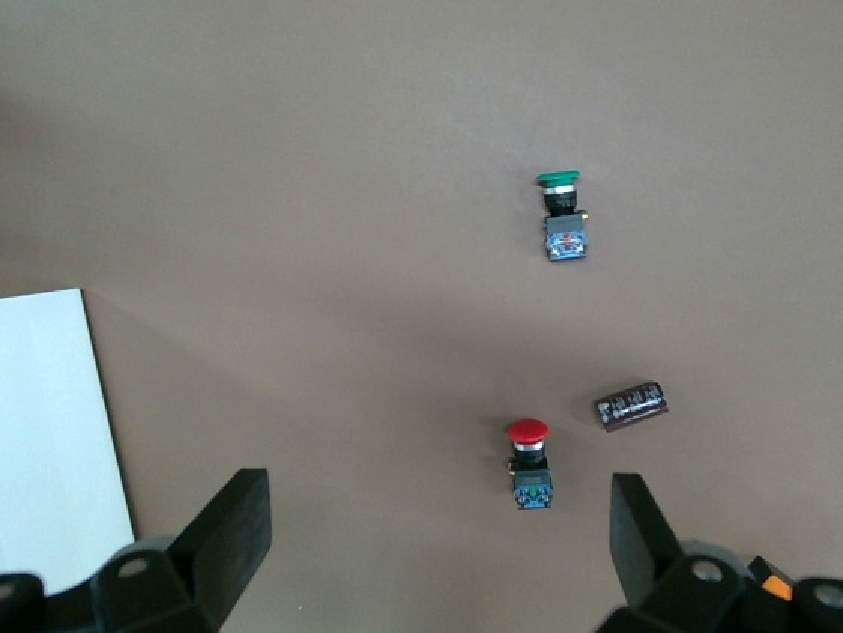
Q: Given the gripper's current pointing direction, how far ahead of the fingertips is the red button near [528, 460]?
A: Close to 36.3 cm.
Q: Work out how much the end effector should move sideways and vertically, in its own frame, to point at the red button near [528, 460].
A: Shift 5.5 cm right and 15.6 cm down.
